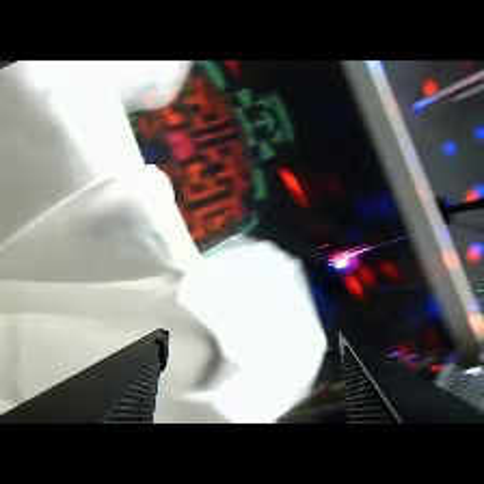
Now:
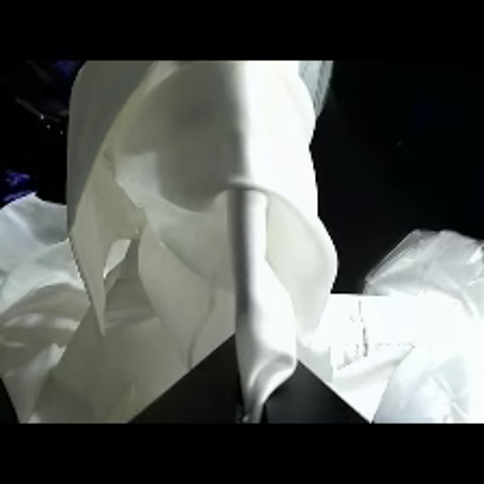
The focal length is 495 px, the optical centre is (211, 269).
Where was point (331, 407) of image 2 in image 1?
on the gripper
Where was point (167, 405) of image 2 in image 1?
on the gripper
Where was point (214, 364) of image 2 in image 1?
on the gripper
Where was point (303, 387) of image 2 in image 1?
on the gripper
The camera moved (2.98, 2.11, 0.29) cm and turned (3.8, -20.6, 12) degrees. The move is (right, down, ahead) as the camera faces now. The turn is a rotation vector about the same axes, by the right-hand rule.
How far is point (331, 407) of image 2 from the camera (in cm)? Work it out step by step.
Same point in image 1: it moves with the camera, so can't triangulate
Depth by eye ≈ 10.9 cm
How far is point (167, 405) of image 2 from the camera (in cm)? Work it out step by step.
Same point in image 1: it moves with the camera, so can't triangulate
Depth by eye ≈ 11.0 cm
